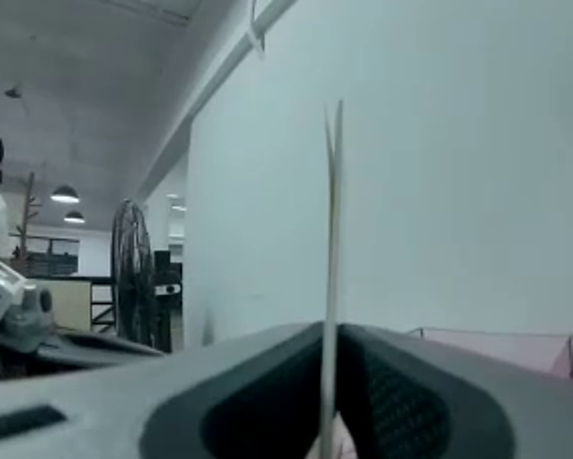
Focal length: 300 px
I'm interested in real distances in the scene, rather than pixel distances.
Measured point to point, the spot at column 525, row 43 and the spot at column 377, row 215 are 0.418 meters apart.
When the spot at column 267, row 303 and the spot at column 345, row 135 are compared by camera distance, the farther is the spot at column 267, row 303.
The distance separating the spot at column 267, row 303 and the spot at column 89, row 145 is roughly 4.767 meters.
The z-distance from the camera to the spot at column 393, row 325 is 0.553 meters.
